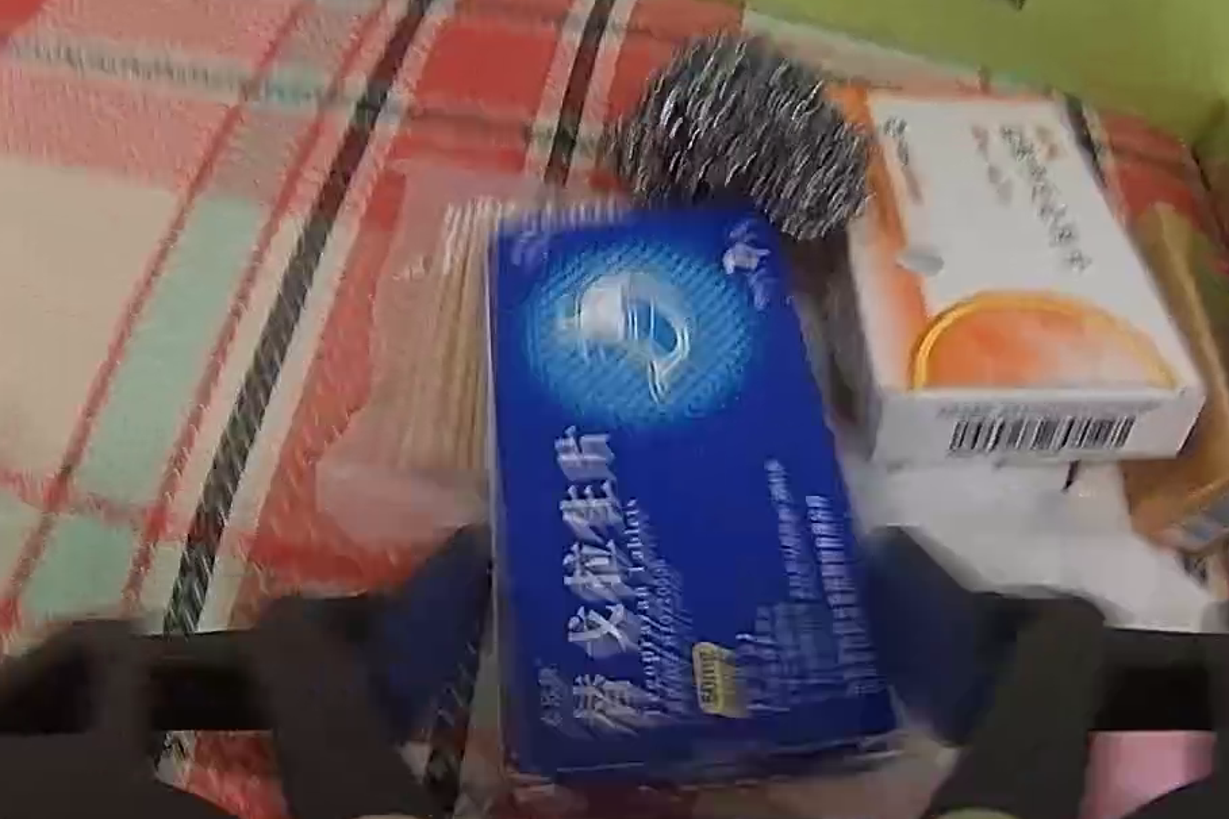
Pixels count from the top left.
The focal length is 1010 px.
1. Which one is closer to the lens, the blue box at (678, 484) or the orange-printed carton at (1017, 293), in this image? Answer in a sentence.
Of the blue box at (678, 484) and the orange-printed carton at (1017, 293), nearest the camera position is the blue box.
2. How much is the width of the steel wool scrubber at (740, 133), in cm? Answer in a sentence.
For the steel wool scrubber at (740, 133), the width is 5.1cm.
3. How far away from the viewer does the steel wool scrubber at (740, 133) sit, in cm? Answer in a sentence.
The steel wool scrubber at (740, 133) is at a depth of 20.3cm.
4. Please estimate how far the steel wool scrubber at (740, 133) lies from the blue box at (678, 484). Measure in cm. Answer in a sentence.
The segment joining the steel wool scrubber at (740, 133) and the blue box at (678, 484) has a length of 8.0cm.
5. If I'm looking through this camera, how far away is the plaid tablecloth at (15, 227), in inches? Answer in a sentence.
From the viewpoint of this photo, the plaid tablecloth at (15, 227) is 7.7in away.
